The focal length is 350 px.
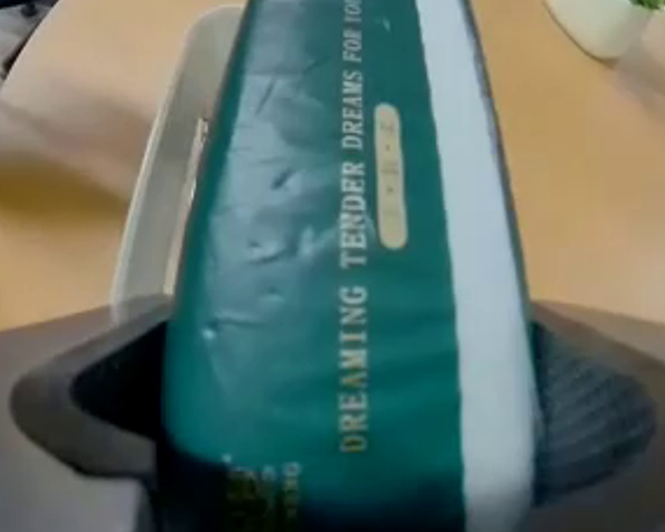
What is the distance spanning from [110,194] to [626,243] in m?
0.32

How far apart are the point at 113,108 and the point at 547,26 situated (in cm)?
36.3

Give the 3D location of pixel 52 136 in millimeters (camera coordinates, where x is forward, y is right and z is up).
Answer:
(168, -167, 62)

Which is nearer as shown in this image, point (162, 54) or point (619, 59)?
point (162, 54)

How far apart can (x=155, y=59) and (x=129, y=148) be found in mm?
66

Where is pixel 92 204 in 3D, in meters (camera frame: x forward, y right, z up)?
(0.166, -0.126, 0.024)

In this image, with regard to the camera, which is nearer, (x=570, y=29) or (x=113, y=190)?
(x=113, y=190)

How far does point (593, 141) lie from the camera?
0.22m

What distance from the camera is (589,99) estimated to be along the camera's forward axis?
0.23 m

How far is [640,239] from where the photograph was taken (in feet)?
0.68

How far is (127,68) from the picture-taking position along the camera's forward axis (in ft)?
0.59

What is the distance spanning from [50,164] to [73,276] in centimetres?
6.9

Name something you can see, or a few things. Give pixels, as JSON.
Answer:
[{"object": "dark green packet", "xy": [346, 218]}]

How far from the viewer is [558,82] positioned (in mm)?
223

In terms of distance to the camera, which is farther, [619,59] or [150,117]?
[619,59]

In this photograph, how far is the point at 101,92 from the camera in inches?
6.93

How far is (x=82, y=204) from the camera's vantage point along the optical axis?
0.541 feet

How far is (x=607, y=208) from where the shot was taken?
0.21 metres
